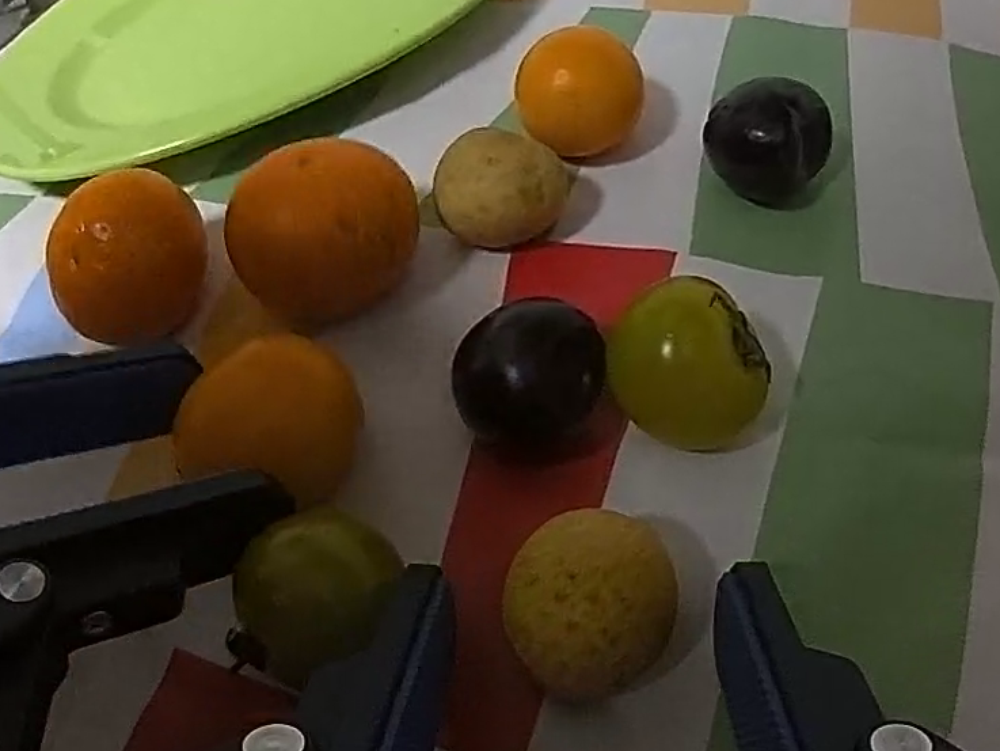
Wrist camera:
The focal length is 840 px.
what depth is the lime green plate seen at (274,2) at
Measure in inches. 11.0 in.
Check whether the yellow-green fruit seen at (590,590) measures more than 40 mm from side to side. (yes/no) No.
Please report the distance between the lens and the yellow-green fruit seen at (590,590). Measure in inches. 4.3 in.
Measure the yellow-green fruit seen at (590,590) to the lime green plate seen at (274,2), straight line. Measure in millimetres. 267 mm.
